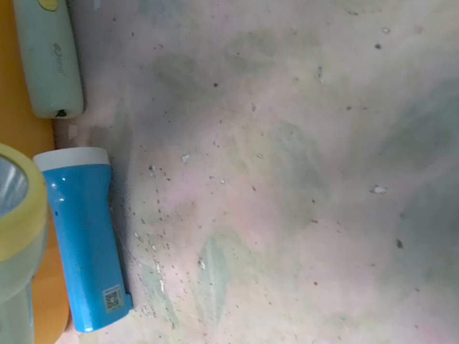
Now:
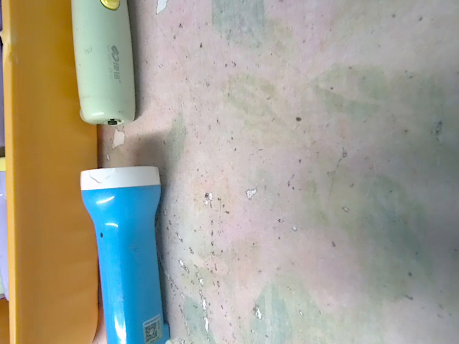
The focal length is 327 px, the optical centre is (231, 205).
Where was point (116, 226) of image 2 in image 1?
[67, 201]
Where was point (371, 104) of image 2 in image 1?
[269, 62]
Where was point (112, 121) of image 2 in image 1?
[61, 113]
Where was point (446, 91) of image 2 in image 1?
[321, 40]
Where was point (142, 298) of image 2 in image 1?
[100, 268]
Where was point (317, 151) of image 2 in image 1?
[233, 110]
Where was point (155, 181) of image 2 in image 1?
[104, 161]
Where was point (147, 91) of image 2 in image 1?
[92, 83]
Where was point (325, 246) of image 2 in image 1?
[248, 192]
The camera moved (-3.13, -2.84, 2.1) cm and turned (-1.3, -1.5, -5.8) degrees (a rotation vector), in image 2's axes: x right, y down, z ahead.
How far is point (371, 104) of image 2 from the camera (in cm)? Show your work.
In image 1: (269, 62)
Lens distortion: small, but non-square pixels can throw off triangulation
Estimated depth ≈ 14.5 cm
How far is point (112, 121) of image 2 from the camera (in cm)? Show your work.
In image 1: (61, 113)
Lens distortion: small, but non-square pixels can throw off triangulation
Estimated depth ≈ 22.5 cm
